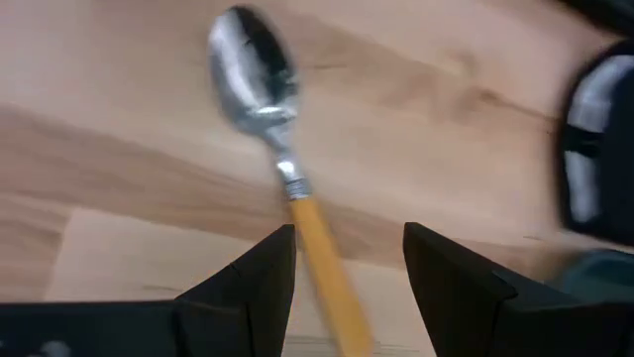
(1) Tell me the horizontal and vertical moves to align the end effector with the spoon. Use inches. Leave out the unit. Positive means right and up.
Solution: [-1.7, 1.9]
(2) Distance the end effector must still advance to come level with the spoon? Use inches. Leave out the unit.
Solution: 2.5
